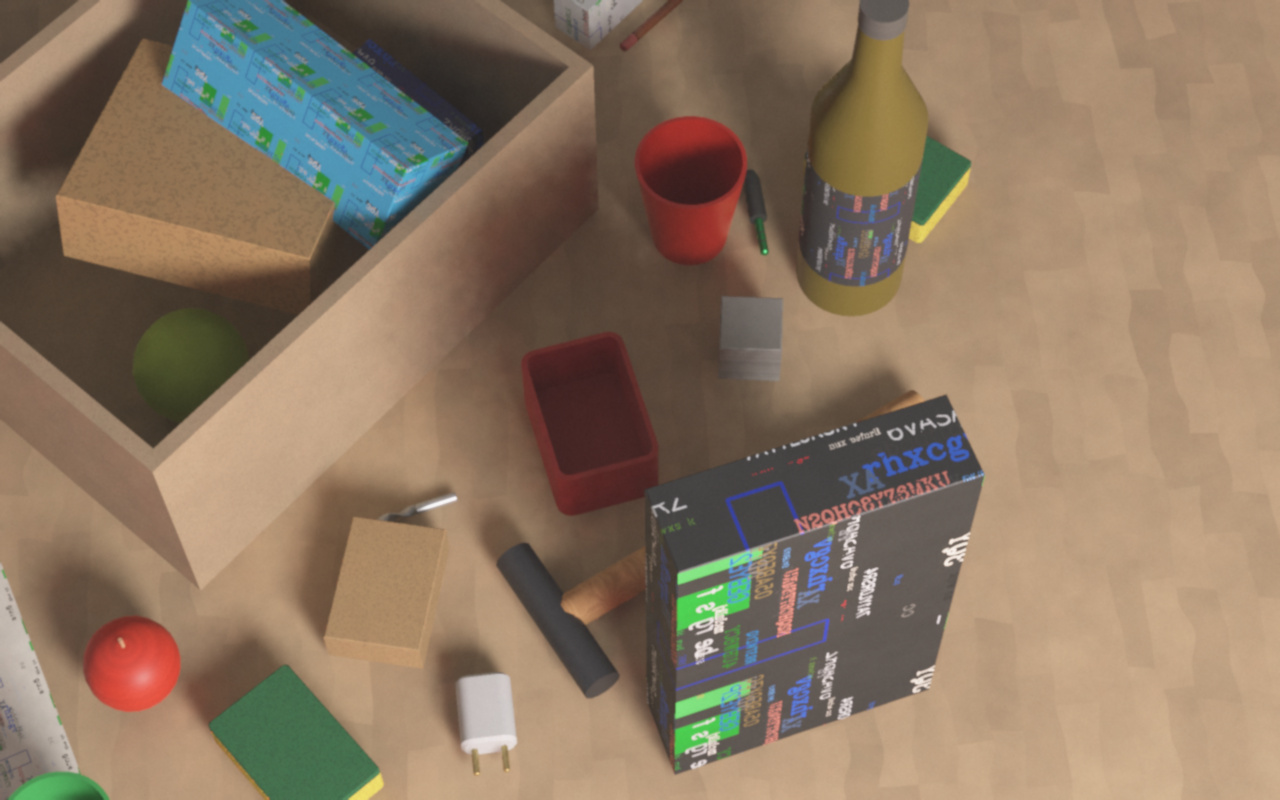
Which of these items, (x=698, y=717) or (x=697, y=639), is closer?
(x=697, y=639)

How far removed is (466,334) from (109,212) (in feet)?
0.895

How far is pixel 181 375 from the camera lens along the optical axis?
5.111 feet

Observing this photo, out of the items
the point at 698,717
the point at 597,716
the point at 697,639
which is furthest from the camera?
the point at 597,716

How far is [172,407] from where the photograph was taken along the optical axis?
1571mm

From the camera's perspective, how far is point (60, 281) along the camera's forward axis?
1676mm

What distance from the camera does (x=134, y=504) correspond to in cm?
151.4

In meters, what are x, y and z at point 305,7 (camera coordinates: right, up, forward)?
(-0.254, 0.298, 1.788)

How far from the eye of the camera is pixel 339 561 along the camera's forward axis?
1570 millimetres

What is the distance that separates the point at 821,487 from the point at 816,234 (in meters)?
0.374

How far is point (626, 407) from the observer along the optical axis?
162.3 centimetres

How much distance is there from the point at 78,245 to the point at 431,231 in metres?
0.235

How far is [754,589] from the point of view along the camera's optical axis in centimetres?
128.4

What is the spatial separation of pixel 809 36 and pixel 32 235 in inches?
23.36

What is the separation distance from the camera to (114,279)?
1.677 meters

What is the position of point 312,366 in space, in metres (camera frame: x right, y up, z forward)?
(-0.208, 0.021, 1.496)

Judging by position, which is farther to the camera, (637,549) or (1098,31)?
(1098,31)
